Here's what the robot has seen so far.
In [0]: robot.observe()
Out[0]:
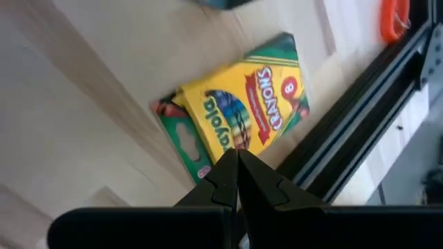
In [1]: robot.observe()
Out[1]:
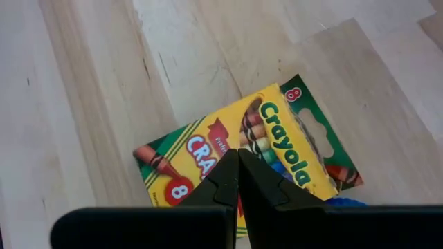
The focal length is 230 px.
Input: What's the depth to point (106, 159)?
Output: about 6.1 inches
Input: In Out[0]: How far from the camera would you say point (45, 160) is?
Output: about 4.5 inches
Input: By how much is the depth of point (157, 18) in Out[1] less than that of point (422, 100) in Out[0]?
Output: 6.8 inches
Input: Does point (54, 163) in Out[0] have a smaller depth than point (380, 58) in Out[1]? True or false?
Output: true
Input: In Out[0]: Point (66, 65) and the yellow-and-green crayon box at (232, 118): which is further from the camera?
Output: the yellow-and-green crayon box at (232, 118)
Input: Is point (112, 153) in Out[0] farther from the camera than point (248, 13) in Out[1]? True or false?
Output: false
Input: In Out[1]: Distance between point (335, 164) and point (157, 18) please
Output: about 6.2 inches
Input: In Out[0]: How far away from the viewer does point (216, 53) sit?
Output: about 6.0 inches
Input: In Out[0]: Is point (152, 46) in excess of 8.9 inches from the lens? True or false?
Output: false
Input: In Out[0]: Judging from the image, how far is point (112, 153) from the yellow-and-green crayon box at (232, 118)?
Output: about 3.1 inches
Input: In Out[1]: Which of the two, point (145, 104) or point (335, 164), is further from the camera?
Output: point (145, 104)
